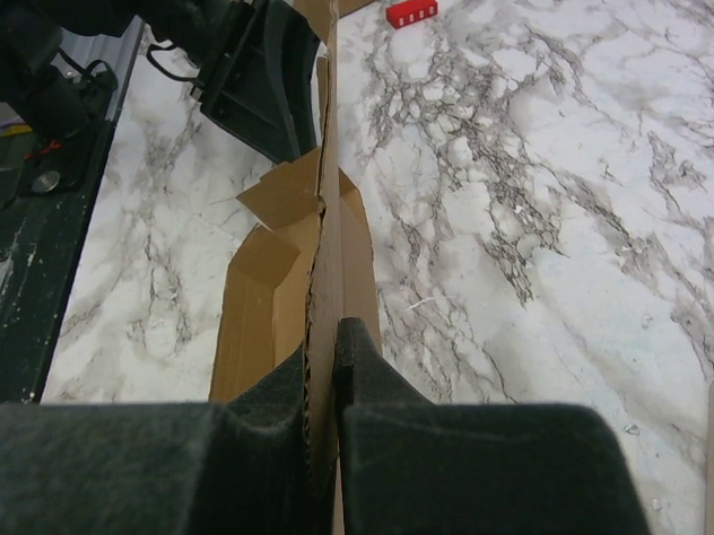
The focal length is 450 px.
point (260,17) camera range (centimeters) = 32
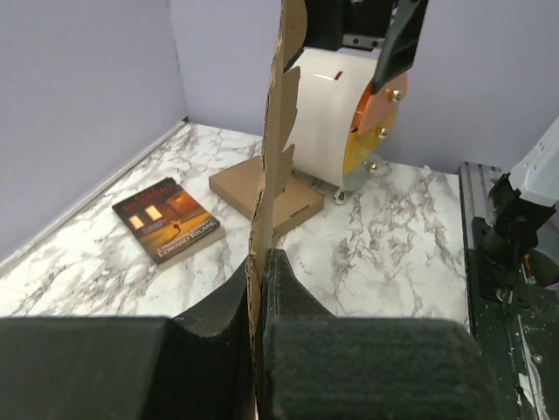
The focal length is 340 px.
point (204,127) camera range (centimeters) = 93
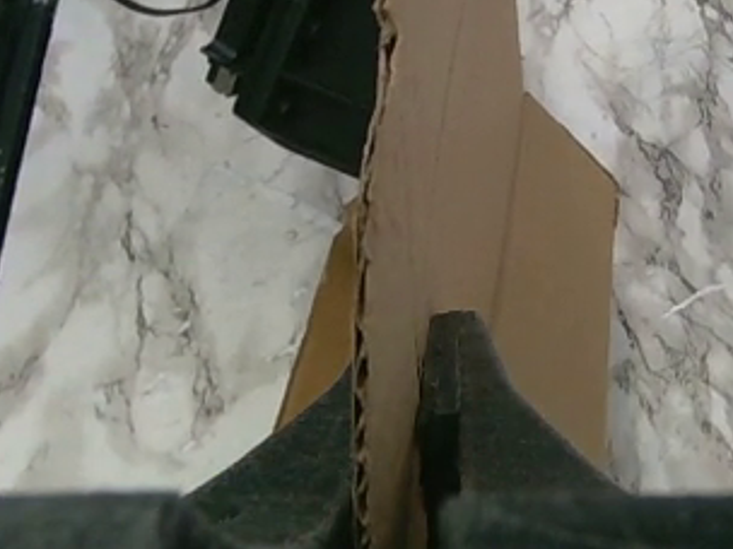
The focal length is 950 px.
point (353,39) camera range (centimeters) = 30
